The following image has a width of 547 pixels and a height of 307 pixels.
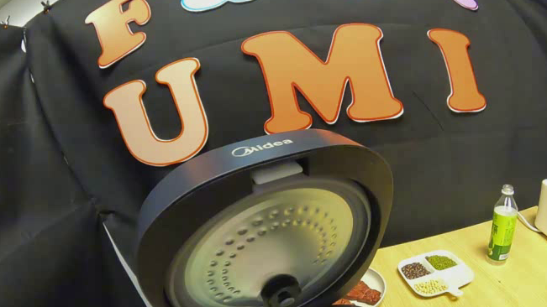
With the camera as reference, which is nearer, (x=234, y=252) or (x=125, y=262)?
(x=234, y=252)

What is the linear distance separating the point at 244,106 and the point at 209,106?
92 mm

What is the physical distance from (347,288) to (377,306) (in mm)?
234

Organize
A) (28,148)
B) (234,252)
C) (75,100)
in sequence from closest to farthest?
(234,252), (28,148), (75,100)

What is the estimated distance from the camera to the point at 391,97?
0.607m

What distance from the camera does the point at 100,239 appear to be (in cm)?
76.3

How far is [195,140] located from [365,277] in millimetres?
589

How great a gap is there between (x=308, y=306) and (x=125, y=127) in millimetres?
747

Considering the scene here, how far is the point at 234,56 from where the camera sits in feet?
2.137

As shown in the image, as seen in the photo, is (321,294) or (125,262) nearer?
(321,294)

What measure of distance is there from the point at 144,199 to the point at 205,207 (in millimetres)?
811

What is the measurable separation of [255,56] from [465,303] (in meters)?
0.784

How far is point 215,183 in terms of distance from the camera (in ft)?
0.476

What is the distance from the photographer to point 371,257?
0.880 ft

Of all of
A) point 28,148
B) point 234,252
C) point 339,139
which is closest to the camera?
point 339,139

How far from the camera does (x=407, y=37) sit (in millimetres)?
576

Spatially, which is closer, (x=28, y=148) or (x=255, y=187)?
(x=255, y=187)

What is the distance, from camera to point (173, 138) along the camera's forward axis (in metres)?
0.720

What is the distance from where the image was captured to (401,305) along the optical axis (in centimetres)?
41.4

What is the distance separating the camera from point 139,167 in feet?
2.682

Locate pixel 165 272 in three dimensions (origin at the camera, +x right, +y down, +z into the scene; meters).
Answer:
(-0.076, 0.092, 0.158)

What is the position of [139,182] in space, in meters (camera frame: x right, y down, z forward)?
(-0.452, 0.094, 0.827)

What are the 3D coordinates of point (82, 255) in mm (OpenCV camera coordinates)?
(-609, 332, 635)
